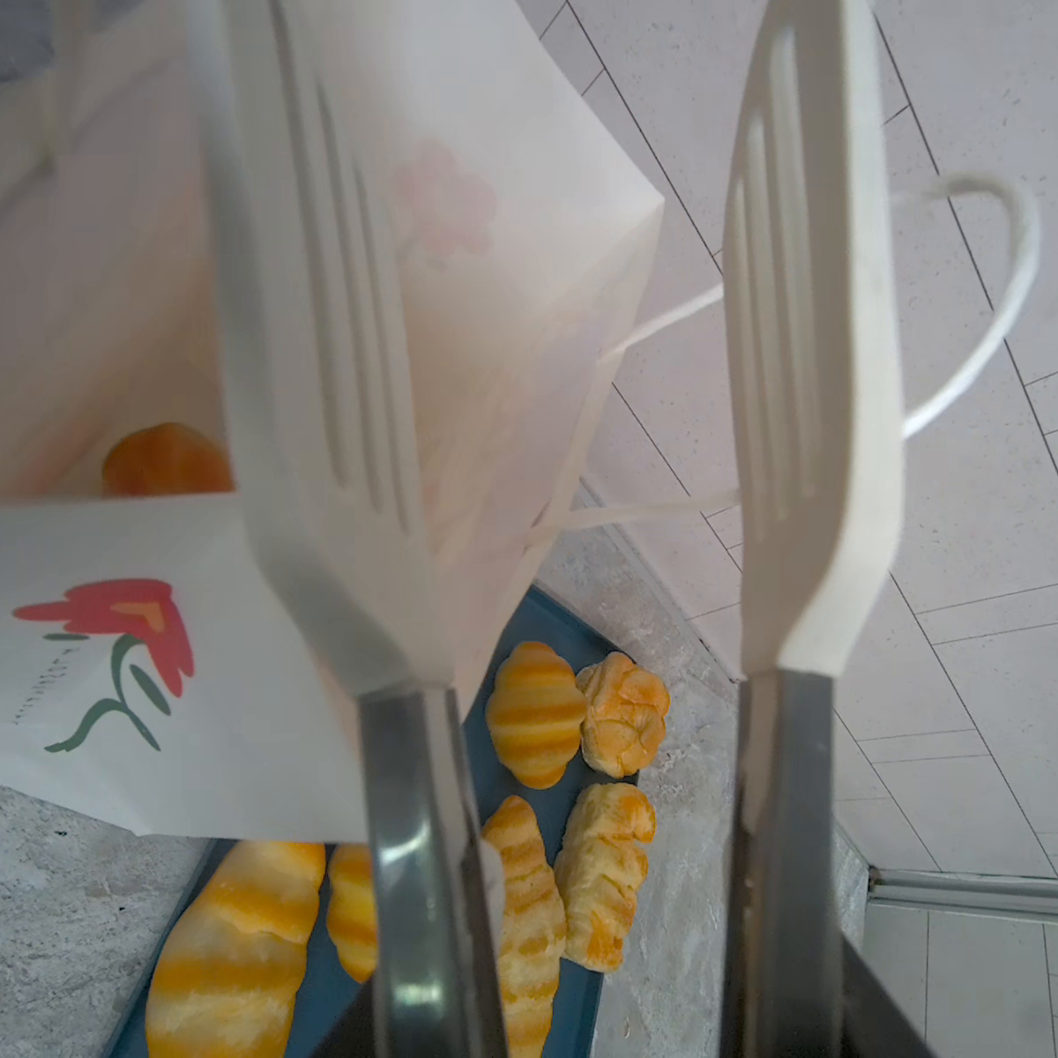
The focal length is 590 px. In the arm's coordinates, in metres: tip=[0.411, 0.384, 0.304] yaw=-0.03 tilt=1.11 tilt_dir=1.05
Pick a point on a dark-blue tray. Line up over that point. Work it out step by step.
Dark-blue tray: pixel (540, 622)
Spot straight below the gripper: (184, 891)
Gap right in the image ≈ 0.193 m
Gap up in the image ≈ 0.169 m
Image right, in the arm's axes = (cos(yaw), sin(yaw)) = (cos(-0.03), sin(-0.03)) = (1.000, -0.030)
Image up, in the arm's axes = (-sin(yaw), cos(yaw)) = (0.030, 1.000)
Move = gap right × image right + gap up × image up = 0.193 × (1.000, -0.030) + 0.169 × (0.030, 1.000) = (0.198, 0.163) m
Goal = tip + move = (0.411, 0.384) + (0.198, 0.163) = (0.609, 0.547) m
Distance to move = √(0.198² + 0.163²) = 0.256 m
Lined up before moving (within 0.02 m)? 0.256 ≥ 0.02, so no
